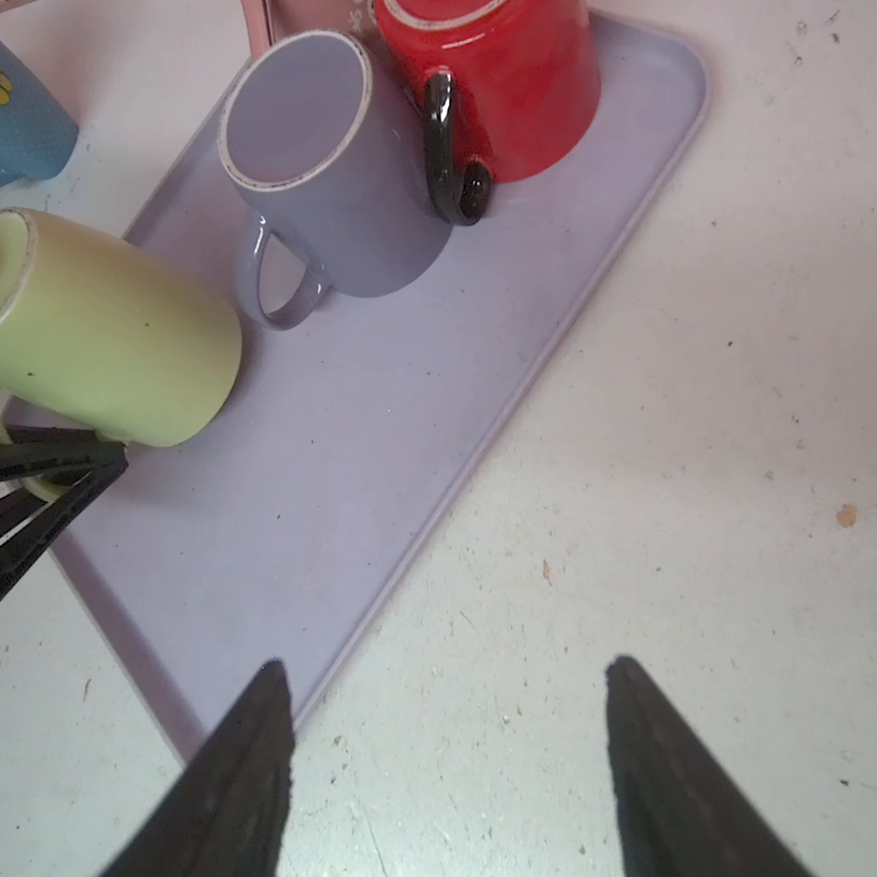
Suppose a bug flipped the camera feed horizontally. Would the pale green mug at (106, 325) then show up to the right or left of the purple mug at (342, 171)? right
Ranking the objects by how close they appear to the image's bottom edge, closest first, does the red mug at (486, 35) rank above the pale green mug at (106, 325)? no
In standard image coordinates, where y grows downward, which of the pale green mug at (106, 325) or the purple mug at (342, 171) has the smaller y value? the purple mug
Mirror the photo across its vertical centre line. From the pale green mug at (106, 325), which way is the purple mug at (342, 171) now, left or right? left
